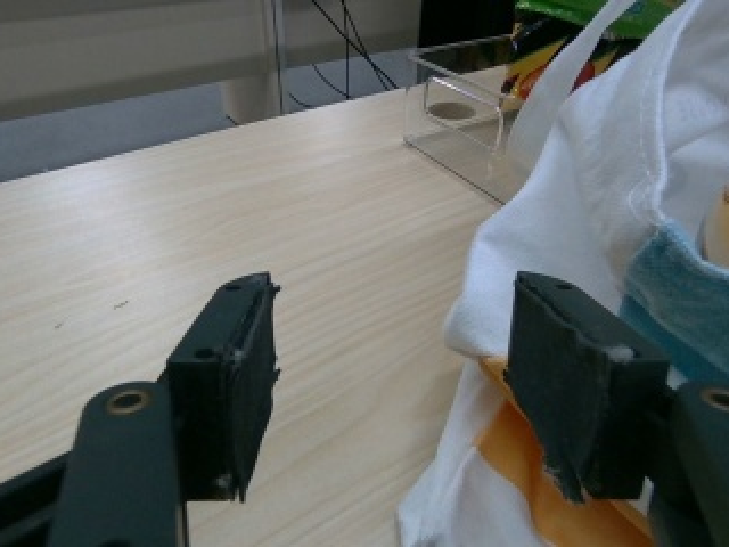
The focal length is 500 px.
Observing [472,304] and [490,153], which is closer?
[472,304]

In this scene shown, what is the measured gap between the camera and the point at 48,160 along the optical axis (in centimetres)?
173.3

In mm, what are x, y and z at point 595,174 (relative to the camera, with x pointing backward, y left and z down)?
(-129, -60, -26)

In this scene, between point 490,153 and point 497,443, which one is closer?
point 497,443

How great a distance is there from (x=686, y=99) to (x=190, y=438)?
272mm

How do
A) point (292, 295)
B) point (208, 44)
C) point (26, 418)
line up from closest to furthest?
point (26, 418) → point (292, 295) → point (208, 44)

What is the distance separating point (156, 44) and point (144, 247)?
126.4 centimetres

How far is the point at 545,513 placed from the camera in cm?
17.0

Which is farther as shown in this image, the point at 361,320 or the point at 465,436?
the point at 361,320

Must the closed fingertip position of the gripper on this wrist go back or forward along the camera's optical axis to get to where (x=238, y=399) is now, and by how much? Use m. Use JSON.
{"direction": "back", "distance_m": 0.040}

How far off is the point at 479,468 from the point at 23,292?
0.268m

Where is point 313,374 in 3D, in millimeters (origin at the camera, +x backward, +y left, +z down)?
(-242, 25, 50)

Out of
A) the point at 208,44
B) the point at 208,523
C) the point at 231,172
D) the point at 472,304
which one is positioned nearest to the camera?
the point at 472,304

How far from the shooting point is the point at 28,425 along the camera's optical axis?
216 mm

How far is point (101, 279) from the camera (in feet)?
0.964

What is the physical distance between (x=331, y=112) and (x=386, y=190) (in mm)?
165

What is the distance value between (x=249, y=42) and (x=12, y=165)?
3.158 feet

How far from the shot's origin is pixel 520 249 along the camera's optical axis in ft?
0.567

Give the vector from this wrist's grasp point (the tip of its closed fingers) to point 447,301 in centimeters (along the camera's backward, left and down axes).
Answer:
(-17.1, -4.0, 0.9)

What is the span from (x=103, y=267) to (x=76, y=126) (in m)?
2.018

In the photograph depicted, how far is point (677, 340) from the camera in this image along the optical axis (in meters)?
0.112

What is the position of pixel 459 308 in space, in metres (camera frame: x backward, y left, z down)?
(-0.168, -0.032, 0.012)

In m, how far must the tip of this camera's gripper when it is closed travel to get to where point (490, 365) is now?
0.058

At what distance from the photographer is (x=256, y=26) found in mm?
1475

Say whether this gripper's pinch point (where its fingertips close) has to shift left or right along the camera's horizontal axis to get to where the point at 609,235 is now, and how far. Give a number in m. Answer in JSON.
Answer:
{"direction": "right", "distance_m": 0.049}

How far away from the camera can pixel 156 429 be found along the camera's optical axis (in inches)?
2.41

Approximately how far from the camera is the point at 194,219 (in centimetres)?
34.6
